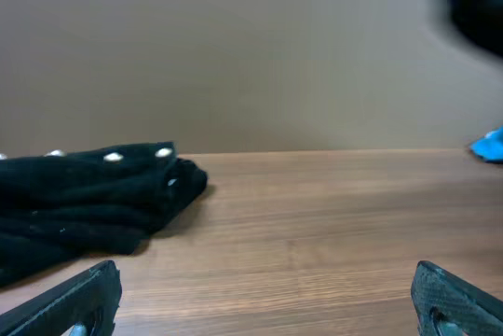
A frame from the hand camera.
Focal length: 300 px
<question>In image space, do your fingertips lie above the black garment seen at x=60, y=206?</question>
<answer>No.</answer>
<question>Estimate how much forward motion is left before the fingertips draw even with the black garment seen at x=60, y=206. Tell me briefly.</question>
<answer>Approximately 0.219 m.</answer>
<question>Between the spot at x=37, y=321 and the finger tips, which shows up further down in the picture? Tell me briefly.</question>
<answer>The spot at x=37, y=321 is further down in the picture.</answer>
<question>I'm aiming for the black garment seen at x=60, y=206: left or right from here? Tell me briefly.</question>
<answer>Confirmed: left.</answer>
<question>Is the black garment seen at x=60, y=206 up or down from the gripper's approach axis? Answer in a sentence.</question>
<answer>It's down.</answer>
